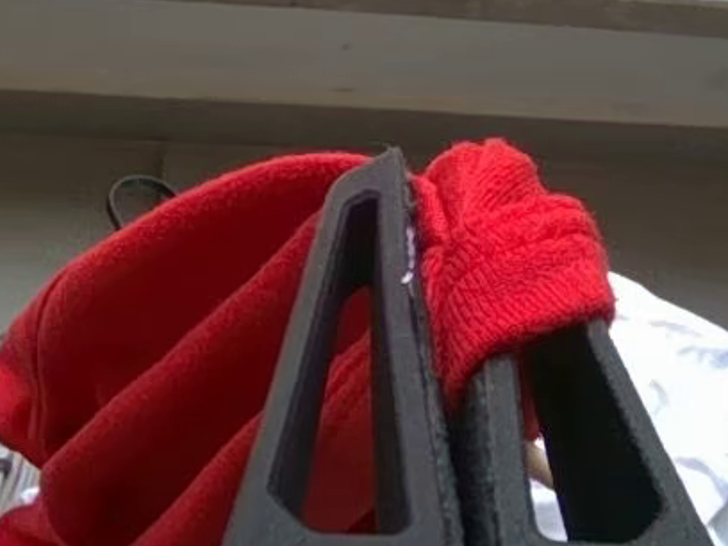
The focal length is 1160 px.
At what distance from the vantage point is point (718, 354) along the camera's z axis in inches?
24.87

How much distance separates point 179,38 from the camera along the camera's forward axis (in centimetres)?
86.6

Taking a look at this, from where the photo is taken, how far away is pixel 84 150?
99.9 centimetres

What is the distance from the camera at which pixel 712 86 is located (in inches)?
38.24

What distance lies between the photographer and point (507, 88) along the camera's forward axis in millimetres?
961

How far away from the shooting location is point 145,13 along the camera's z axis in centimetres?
83.1

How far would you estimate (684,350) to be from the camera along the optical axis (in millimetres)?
627
